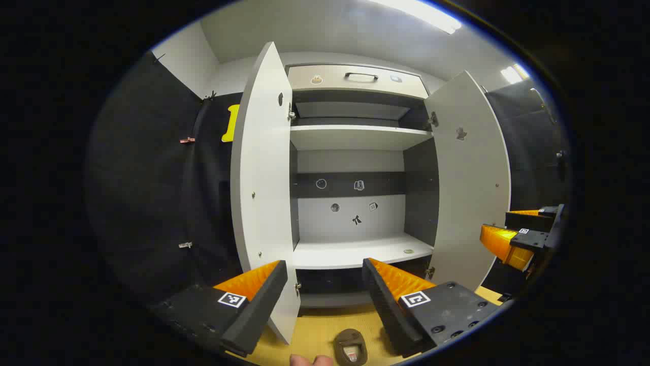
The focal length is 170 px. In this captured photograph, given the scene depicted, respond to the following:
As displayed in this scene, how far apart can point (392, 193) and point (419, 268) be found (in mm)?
401

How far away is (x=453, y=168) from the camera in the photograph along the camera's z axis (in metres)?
0.360

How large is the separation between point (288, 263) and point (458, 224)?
1.547 ft

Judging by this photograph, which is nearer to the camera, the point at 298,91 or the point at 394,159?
the point at 298,91

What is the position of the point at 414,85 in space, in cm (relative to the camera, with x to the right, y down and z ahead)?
(35.4, -45.1, 45.1)

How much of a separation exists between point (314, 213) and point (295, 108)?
20.14 inches

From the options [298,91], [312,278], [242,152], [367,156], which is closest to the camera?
[242,152]

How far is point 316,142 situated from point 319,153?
138 millimetres

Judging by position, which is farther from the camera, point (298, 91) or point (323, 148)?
point (323, 148)

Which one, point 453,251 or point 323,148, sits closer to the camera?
point 453,251

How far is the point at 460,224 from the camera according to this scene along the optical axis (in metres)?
0.315

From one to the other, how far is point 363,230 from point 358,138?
1.498 feet

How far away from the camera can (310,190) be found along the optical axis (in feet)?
2.324

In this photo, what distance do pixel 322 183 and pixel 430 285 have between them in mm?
647

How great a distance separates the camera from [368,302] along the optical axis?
400 millimetres

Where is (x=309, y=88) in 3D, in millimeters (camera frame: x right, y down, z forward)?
(-53, -370, 456)

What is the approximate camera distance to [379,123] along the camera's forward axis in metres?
0.711

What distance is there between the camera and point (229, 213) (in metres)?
0.851

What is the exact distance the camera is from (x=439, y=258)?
37.3 cm

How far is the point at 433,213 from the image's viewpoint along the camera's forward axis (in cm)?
46.6

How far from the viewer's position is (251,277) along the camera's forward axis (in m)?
0.105

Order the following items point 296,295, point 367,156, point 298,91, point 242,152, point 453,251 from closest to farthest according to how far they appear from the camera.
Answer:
point 242,152 < point 453,251 < point 296,295 < point 298,91 < point 367,156

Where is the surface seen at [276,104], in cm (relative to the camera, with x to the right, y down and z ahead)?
(-10.5, -19.9, 30.3)
